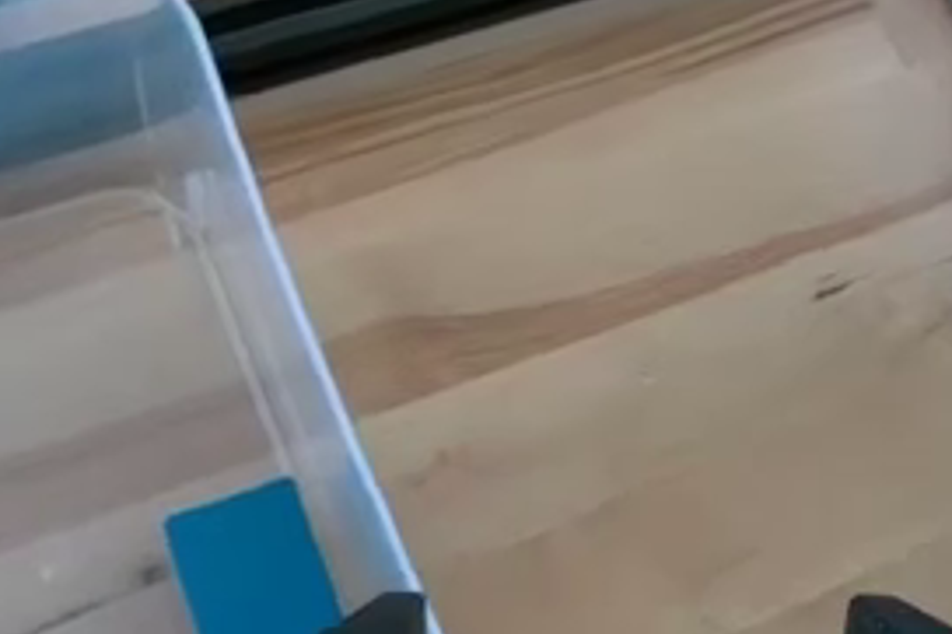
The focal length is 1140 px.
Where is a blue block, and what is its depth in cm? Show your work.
Location: (243, 544)
Opposite edges: (190, 607), (322, 561)
Apparent size = sqrt((322 - 190)^2 + (607 - 561)^2) = 140 px
Physical size: about 3.0 cm
Depth = focal length * physical size / apparent size = 1140 * 3.0 / 140 = 24.4 cm
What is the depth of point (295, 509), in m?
0.249
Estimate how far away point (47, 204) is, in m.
0.285
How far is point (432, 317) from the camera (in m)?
0.299
